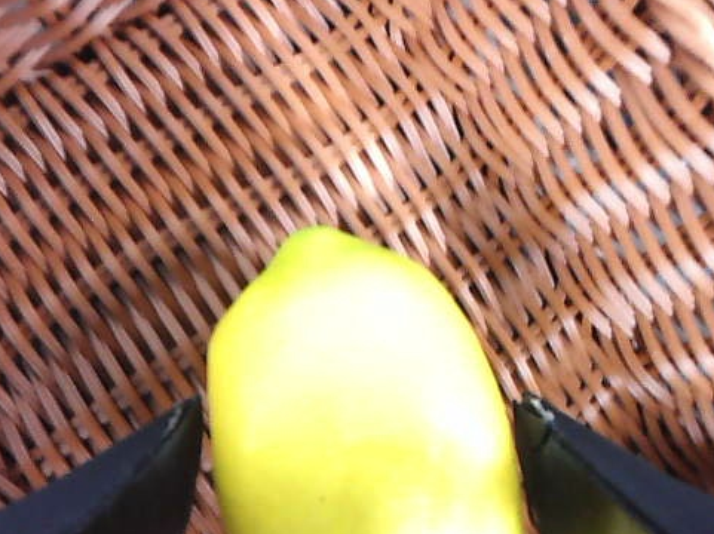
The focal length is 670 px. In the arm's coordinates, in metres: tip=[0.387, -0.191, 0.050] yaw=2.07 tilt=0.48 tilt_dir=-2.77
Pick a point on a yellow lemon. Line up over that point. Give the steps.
Yellow lemon: pixel (359, 505)
Spot straight below the gripper: (360, 417)
Error right in the image ≈ -0.001 m
Error up in the image ≈ -0.013 m
Image right, in the arm's axes = (cos(yaw), sin(yaw)) = (cos(2.07), sin(2.07)) = (-0.479, 0.878)
Image up, in the arm's axes = (-sin(yaw), cos(yaw)) = (-0.878, -0.479)
Move = error right × image right + error up × image up = -0.001 × (-0.479, 0.878) + (-0.013) × (-0.878, -0.479) = (0.012, 0.005) m
Goal = tip + move = (0.387, -0.191) + (0.012, 0.005) = (0.399, -0.186) m
Distance to move = √(0.012² + 0.005²) = 0.013 m
Lined up before moving (within 0.02 m)? 0.013 < 0.02, so yes
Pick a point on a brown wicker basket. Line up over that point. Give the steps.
Brown wicker basket: pixel (544, 147)
Spot straight below the gripper: (360, 417)
Error right in the image ≈ 0.043 m
Error up in the image ≈ 0.058 m
Image right, in the arm's axes = (cos(yaw), sin(yaw)) = (cos(2.07), sin(2.07)) = (-0.479, 0.878)
Image up, in the arm's axes = (-sin(yaw), cos(yaw)) = (-0.878, -0.479)
Move = error right × image right + error up × image up = 0.043 × (-0.479, 0.878) + 0.058 × (-0.878, -0.479) = (-0.072, 0.010) m
Goal = tip + move = (0.387, -0.191) + (-0.072, 0.010) = (0.315, -0.181) m
Distance to move = √((-0.072)² + 0.010²) = 0.073 m
Lined up before moving (within 0.02 m)? 0.073 ≥ 0.02, so no
